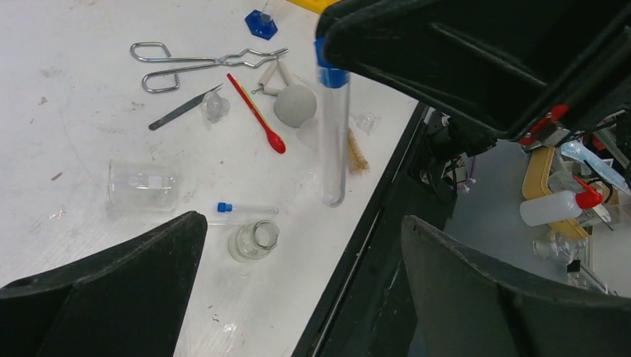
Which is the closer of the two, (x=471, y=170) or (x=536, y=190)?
(x=471, y=170)

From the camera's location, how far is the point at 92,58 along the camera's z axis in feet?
1.415

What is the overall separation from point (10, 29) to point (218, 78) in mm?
241

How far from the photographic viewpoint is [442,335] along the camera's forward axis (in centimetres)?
9.9

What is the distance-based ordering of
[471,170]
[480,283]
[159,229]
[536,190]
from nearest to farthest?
[480,283]
[159,229]
[471,170]
[536,190]

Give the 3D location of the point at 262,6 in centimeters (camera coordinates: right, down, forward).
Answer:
(-9.3, -30.0, 60.2)

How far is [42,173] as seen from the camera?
1.202ft

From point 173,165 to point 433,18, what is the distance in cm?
39.6

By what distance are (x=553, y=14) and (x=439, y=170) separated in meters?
0.593

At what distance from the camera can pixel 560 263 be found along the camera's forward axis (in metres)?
0.811

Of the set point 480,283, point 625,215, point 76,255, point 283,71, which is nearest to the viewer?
point 480,283

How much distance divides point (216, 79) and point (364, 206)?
0.999ft

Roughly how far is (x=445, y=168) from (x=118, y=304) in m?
0.693

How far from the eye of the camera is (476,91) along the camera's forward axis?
0.422ft

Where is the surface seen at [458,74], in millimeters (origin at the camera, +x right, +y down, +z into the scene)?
(51, -37, 124)

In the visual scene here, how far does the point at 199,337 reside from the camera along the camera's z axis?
391 millimetres

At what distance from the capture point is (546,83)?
0.395ft

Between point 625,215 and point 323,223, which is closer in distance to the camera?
point 323,223

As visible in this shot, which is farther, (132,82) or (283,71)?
(283,71)

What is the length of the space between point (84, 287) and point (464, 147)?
635mm

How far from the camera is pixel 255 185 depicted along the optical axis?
1.599 feet

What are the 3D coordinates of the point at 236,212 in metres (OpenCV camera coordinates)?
(-0.105, 0.045, 0.460)

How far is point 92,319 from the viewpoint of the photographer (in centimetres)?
7.4
